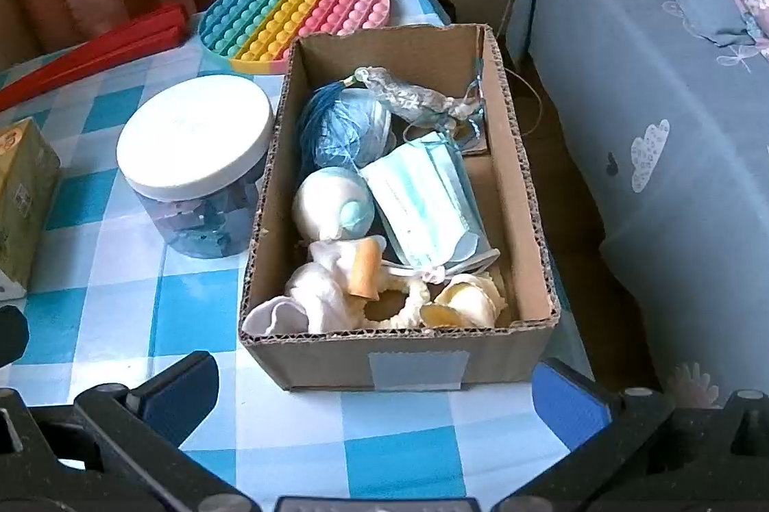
In a per-half count of items, which half's total, left or right, does the white-lidded jar not add to?
right
In a left-right mirrored copy of the photo, which side of the mask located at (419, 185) is the white-lidded jar on, right or left?
right
